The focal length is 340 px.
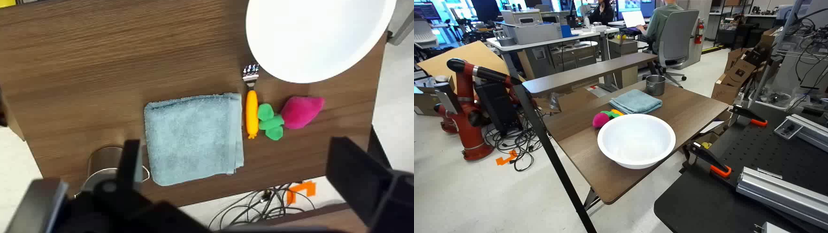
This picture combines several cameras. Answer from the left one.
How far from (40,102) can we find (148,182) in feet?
0.83

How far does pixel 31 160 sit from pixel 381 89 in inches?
60.49

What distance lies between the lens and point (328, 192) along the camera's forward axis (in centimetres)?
178.0

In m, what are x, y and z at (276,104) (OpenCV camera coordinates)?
(0.123, -0.021, 0.625)

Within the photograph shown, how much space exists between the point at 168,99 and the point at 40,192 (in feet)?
1.55

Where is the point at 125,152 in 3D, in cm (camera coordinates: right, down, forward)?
(-3.3, 1.5, 13.9)

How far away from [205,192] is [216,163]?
0.09 metres

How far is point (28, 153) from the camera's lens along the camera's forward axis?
1331mm

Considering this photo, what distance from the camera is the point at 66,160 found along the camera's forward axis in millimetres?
597

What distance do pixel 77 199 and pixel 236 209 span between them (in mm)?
1694

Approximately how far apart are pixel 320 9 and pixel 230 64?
0.15 m

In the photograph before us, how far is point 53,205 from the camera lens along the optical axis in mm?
98

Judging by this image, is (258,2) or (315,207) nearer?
(258,2)

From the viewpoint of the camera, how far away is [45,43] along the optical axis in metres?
0.48

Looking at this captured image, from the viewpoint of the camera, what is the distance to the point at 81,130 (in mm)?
571

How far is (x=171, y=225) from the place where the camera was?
8.9 cm

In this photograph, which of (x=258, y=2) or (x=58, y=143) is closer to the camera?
(x=258, y=2)

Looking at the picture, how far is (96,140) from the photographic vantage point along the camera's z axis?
0.59m

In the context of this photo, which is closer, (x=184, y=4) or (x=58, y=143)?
(x=184, y=4)

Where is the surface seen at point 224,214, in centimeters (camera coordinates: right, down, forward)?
(8.3, 48.9, 174.1)

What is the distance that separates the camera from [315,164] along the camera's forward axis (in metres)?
0.72

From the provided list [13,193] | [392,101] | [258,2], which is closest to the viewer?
[258,2]

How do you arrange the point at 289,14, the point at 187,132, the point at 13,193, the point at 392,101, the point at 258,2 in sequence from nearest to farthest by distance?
the point at 258,2 → the point at 289,14 → the point at 187,132 → the point at 13,193 → the point at 392,101
